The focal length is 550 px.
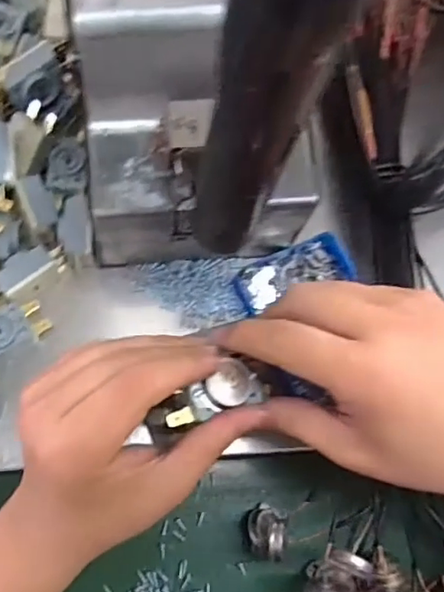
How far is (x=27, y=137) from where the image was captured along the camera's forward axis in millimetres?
351

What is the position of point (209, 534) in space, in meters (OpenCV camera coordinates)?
(-0.009, 0.154, 0.341)

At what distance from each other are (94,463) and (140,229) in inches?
5.71

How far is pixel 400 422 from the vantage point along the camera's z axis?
0.236 meters

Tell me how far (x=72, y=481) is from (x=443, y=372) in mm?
158

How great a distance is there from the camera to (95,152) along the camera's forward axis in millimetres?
299

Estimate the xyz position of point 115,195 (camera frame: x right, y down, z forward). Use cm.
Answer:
(-5.9, -5.2, 29.4)

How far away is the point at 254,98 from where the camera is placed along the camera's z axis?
0.637ft

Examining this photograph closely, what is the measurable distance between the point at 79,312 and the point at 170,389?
0.547 feet

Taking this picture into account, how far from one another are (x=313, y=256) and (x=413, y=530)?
0.584 feet

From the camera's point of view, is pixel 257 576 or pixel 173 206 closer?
pixel 173 206

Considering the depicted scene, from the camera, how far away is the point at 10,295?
323mm

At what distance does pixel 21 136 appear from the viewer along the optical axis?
348mm

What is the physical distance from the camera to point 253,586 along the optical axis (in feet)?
1.096

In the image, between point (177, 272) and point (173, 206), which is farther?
point (177, 272)

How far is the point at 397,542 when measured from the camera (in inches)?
13.03

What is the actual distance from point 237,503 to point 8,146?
0.271 metres

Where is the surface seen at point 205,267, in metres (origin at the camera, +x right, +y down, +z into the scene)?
(-0.014, -0.017, 0.369)

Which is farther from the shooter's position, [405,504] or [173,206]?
[405,504]

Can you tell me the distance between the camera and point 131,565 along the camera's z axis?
32.6 centimetres
